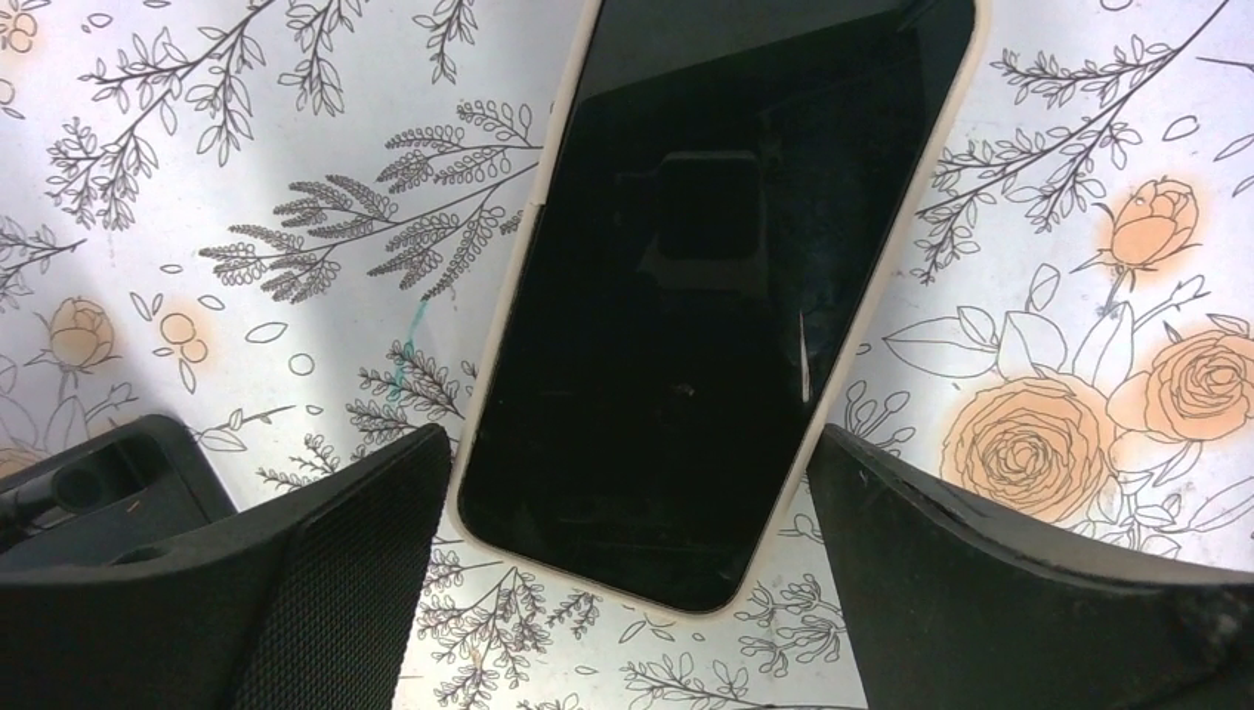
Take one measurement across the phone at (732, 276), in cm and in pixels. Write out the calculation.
True span ≈ 7.1 cm
Edges: (532, 199), (851, 322)
Span in pixels = sqrt((851 - 532)^2 + (322 - 199)^2) = 342 px
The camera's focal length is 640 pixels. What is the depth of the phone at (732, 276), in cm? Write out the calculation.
Depth = focal length * true span / span in pixels = 640 * 7.1 / 342 = 13.3 cm
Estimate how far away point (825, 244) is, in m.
0.130
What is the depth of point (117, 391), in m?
0.162
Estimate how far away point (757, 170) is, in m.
0.128
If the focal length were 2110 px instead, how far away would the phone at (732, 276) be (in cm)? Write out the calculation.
Depth = focal length * true span / span in pixels = 2110 * 7.1 / 342 = 43.8 cm
